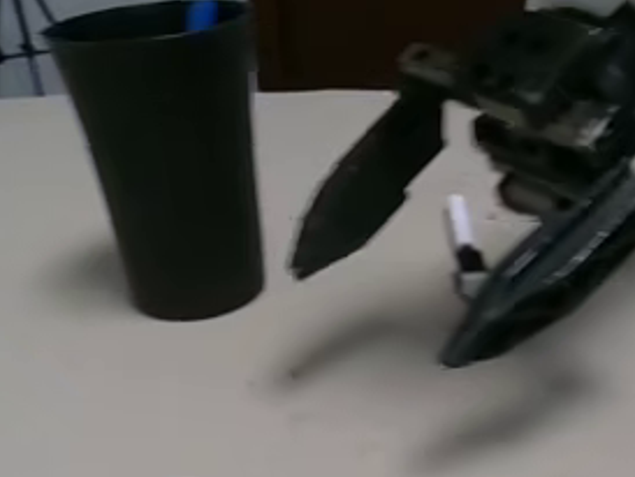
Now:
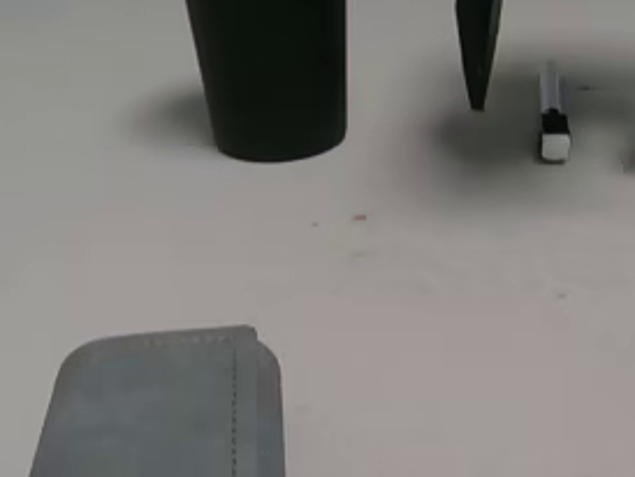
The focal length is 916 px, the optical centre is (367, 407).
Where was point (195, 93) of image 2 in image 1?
[107, 251]
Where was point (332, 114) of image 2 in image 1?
[249, 270]
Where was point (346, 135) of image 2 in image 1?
[264, 287]
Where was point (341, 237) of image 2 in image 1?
[276, 399]
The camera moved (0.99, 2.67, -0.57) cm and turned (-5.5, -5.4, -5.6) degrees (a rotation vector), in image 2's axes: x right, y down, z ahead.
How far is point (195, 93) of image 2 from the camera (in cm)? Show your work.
In image 1: (107, 251)
Lens distortion: small
With the camera's turn undone = (107, 251) rotated by (5.5, 5.4, 5.6) degrees = (214, 142)
Shift in y = 142 - 93 = 49 px
Pixels from centre = 142 - 407 = -265 px
Depth = (focal length * move down - pixels from centre * move ahead) / shift = (916 * 2.67 - (-265) * (-0.57)) / 49 = (2445.72 - 151.05) / 49 = 2294.67 / 49 = 46.8 cm
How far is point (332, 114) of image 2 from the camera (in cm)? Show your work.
In image 1: (249, 270)
Lens distortion: small
With the camera's turn undone = (249, 270) rotated by (5.5, 5.4, 5.6) degrees = (353, 173)
Shift in y = 173 - 114 = 59 px
Pixels from centre = 173 - 407 = -234 px
Depth = (focal length * move down - pixels from centre * move ahead) / shift = (916 * 2.67 - (-234) * (-0.57)) / 59 = (2445.72 - 133.38) / 59 = 2312.34 / 59 = 39.2 cm
